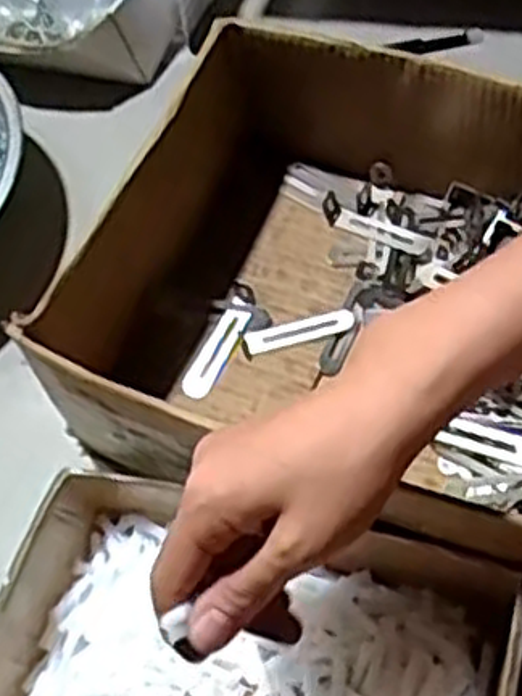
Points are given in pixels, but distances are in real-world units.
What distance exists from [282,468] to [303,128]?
34.4cm

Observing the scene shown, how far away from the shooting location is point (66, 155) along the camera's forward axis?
2.516 feet

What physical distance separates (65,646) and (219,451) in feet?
0.670

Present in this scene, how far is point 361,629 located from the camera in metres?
0.525

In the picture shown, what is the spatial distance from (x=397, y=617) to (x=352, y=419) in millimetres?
186

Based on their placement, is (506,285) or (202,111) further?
(202,111)

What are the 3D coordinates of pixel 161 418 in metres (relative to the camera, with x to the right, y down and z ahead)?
(-0.046, 0.033, 0.494)

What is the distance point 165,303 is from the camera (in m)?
0.644

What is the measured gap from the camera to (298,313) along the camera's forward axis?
64.6 cm

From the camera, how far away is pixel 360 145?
2.172 feet

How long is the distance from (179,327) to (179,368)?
0.084 ft

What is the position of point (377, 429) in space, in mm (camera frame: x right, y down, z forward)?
(45, 31, 382)

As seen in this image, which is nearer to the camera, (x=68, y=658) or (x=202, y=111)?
(x=68, y=658)

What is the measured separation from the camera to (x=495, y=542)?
46.9cm

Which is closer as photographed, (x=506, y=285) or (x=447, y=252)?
(x=506, y=285)

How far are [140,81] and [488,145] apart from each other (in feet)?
0.941

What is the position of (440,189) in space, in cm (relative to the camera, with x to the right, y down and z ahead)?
(12.0, -10.6, 66.3)

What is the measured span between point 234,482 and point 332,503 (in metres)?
0.038

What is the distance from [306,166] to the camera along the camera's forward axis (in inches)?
27.23

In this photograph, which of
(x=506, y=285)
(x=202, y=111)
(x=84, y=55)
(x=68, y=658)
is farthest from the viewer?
(x=84, y=55)

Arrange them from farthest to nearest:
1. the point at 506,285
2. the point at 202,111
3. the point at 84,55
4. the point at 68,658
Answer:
the point at 84,55, the point at 202,111, the point at 68,658, the point at 506,285

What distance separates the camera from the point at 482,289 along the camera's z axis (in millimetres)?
409

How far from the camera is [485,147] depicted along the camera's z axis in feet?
2.005
